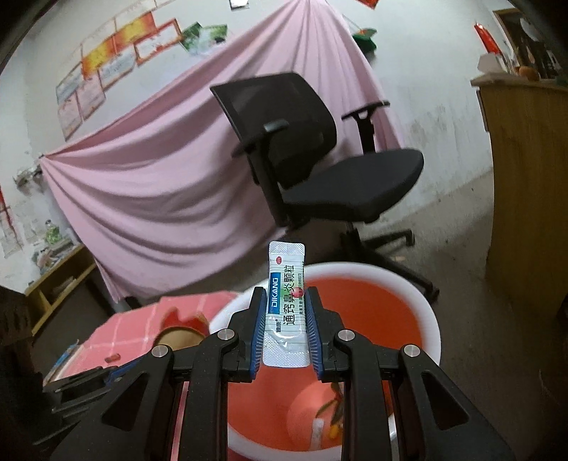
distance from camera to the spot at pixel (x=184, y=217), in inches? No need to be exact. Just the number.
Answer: 38
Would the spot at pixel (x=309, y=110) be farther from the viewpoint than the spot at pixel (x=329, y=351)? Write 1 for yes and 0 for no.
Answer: 1
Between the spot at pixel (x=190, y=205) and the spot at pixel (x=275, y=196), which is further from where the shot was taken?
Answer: spot at pixel (x=190, y=205)
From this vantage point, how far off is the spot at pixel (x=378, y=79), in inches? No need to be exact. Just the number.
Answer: 35
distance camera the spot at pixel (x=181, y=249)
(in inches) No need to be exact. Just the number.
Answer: 39
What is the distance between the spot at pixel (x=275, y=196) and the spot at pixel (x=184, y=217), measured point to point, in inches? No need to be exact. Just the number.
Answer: 23
